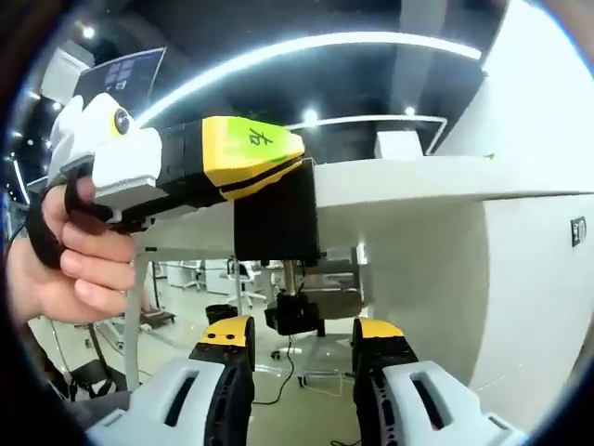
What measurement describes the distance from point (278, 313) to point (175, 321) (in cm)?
199.4

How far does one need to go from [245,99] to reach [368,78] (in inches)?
71.08

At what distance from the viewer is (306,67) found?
6.303 ft

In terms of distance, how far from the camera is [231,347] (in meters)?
0.069

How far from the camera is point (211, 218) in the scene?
0.419 ft

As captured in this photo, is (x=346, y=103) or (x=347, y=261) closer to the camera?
(x=347, y=261)

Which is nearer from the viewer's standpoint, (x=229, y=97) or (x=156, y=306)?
(x=156, y=306)

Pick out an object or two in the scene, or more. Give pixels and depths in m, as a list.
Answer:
- white desk (418, 187): 0.095 m
- black clamp fixture (275, 216): 0.107 m

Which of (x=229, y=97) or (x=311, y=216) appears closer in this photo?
(x=311, y=216)

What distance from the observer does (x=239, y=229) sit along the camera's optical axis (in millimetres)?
112

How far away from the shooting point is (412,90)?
2151mm

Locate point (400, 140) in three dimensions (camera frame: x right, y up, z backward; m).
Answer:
(1.595, 1.412, -2.845)

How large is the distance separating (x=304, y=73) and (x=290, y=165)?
2741 millimetres

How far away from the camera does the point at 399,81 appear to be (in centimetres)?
203.8

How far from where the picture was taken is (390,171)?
0.325 ft

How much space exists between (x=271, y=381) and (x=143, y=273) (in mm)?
799

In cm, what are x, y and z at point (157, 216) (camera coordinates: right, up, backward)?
(-9.0, 0.5, -9.3)

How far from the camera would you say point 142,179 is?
0.055m
